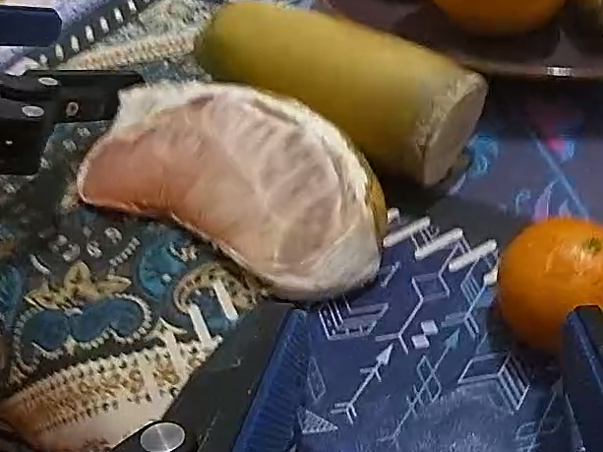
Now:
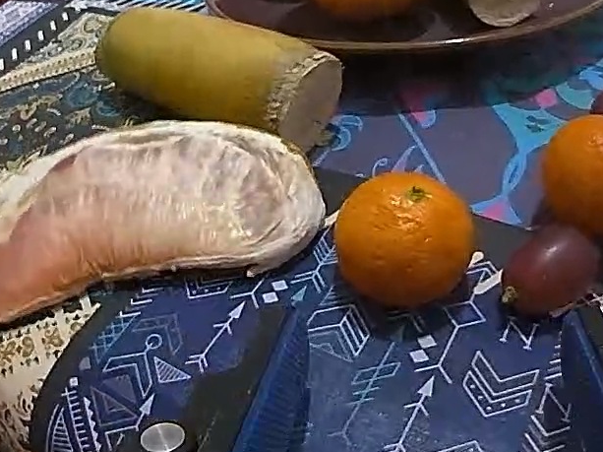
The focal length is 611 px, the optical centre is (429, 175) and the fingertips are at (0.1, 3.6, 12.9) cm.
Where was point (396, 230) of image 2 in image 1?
[573, 283]
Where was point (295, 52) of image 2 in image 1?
[445, 73]
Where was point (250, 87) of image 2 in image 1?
[393, 107]
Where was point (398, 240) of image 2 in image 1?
[574, 292]
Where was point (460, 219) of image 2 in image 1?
out of view
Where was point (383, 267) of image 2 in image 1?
[551, 316]
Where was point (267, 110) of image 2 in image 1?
[414, 135]
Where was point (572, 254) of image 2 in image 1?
out of view
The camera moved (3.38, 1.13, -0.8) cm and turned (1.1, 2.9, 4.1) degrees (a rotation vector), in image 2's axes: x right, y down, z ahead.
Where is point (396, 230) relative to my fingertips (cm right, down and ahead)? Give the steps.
In image 1: (573, 283)
Lens distortion: small
Without the rotation = (573, 283) rotated by (-1.1, -2.9, -4.1) degrees = (549, 284)
Shift in x = 549 - 396 = 153 px
Pixels from centre = 549 - 429 = 120 px
Depth = (focal length × move right - pixels from centre × move ahead) / shift = (611 × 3.38 - 120 × (-0.8)) / 153 = (2065.18 - (-96)) / 153 = 2161.18 / 153 = 14.1 cm
Right of the camera = (x - centre x) × depth / focal length = (396 - 429) × 14.1 / 611 = -0.8 cm
Down from the camera = (y - centre y) × depth / focal length = (230 - 175) × 14.1 / 611 = 1.3 cm
Offset = (right, down, depth) - fingertips = (-0.8, 1.3, 14.1) - (0.1, 3.6, 12.9) = (-0.9, -2.3, 1.2) cm
Between the fingers? no
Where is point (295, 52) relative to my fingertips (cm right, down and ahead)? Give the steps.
In image 1: (445, 73)
Lens distortion: small
Without the rotation = (445, 73) rotated by (-1.1, -2.9, -4.1) degrees = (407, 85)
Shift in x = 407 - 295 = 112 px
Pixels from centre = 407 - 429 = -22 px
Depth = (focal length × move right - pixels from centre × move ahead) / shift = (611 × 3.38 - (-22) × (-0.8)) / 112 = (2065.18 - 17.6) / 112 = 2047.58 / 112 = 18.3 cm
Right of the camera = (x - centre x) × depth / focal length = (295 - 429) × 18.3 / 611 = -4.0 cm
Down from the camera = (y - centre y) × depth / focal length = (52 - 175) × 18.3 / 611 = -3.7 cm
Offset = (right, down, depth) - fingertips = (-4.0, -3.7, 18.3) - (0.1, 3.6, 12.9) = (-4.1, -7.3, 5.4) cm
Between the fingers? no
